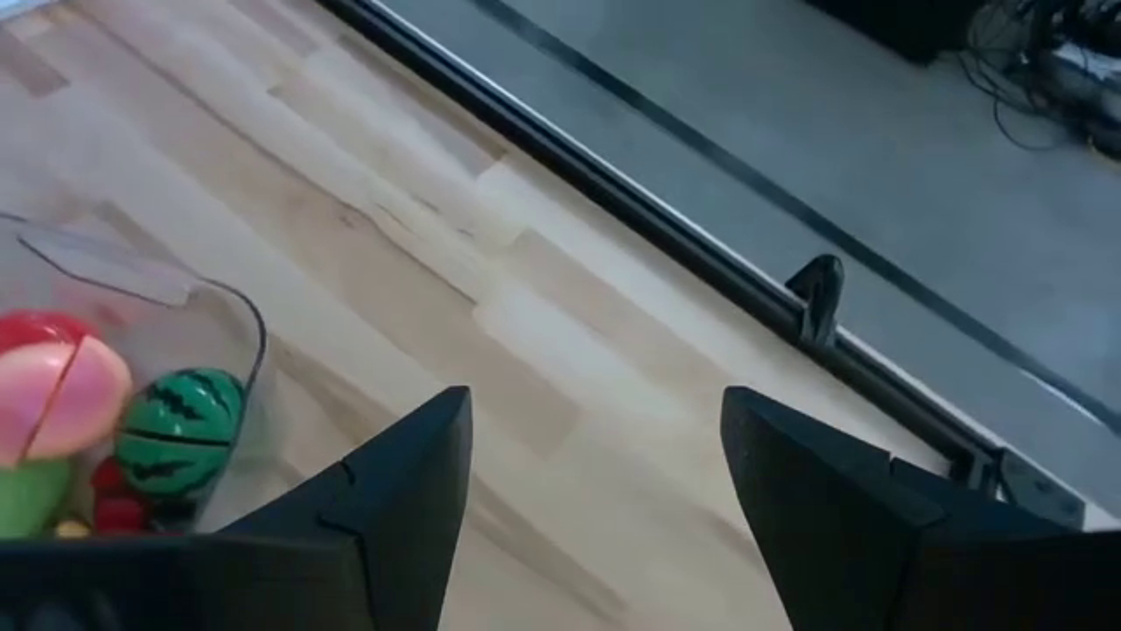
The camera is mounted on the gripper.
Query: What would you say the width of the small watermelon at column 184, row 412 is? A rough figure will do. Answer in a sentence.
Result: My estimate is 0.05 m.
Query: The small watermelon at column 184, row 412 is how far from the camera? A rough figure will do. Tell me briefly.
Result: 0.25 m, roughly.
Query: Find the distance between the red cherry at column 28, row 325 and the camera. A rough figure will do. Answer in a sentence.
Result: It's 0.27 m away.
